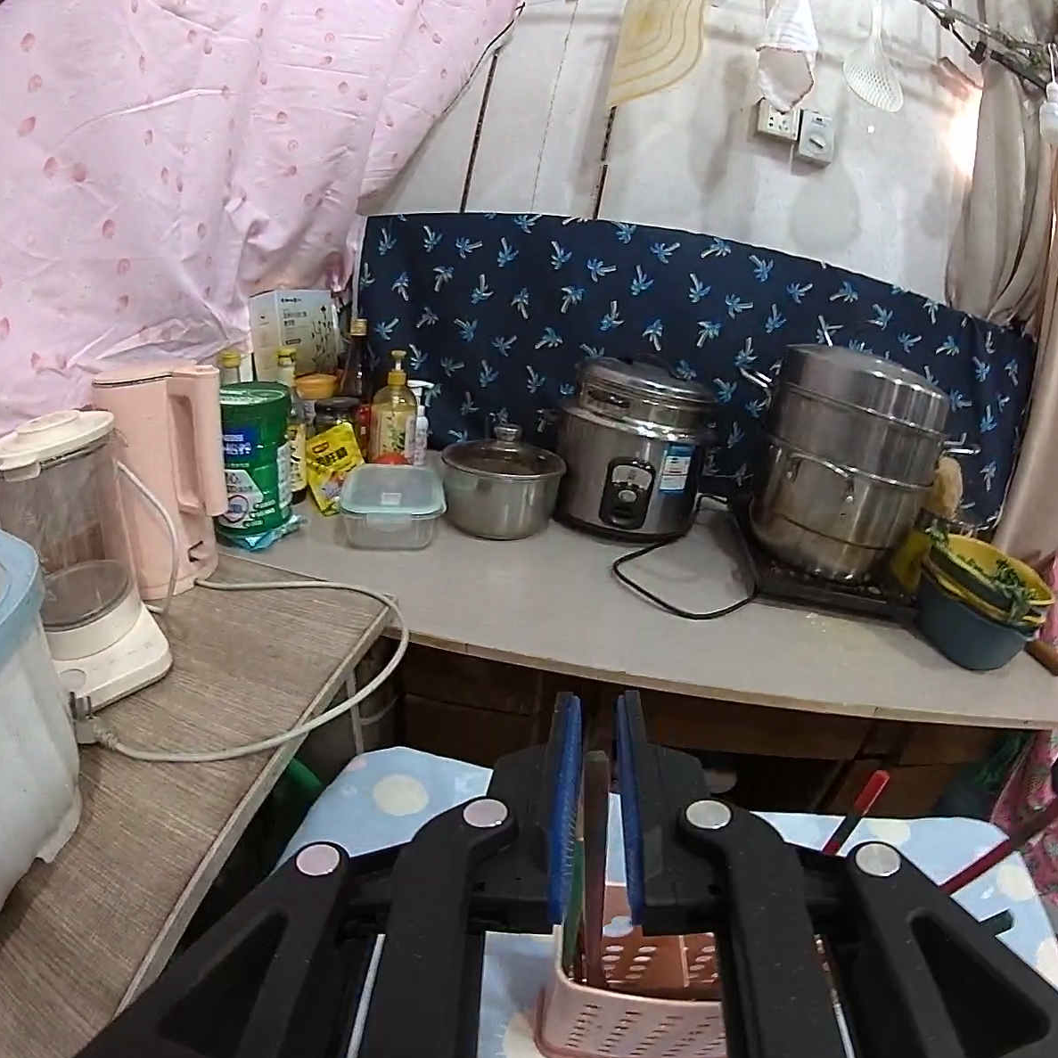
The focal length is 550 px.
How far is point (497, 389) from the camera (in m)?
1.082
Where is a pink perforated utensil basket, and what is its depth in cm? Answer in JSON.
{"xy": [664, 1029], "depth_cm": 19.6}
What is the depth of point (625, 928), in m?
0.244
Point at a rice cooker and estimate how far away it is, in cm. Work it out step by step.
Location: (634, 434)
Edges: (559, 431), (700, 466)
Span in the image = sqrt((700 - 559)^2 + (466 - 431)^2) = 145 px
Physical span ≈ 22.6 cm
Distance from the camera = focal length * physical span / span in the image = 550 * 22.6 / 145 = 85.7 cm
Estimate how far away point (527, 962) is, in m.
0.300
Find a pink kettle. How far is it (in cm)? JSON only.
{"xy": [163, 405], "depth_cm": 39.7}
